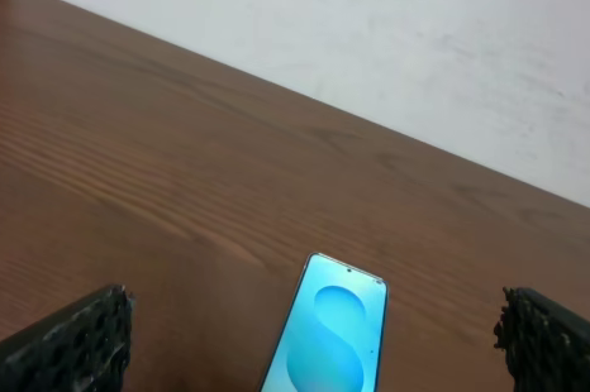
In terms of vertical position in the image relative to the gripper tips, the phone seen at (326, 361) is further down.
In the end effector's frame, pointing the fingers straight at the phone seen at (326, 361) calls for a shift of 0.7 cm right and 15.6 cm down.
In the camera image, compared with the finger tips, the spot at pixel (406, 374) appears lower.
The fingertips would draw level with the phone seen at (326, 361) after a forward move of 11.0 cm.
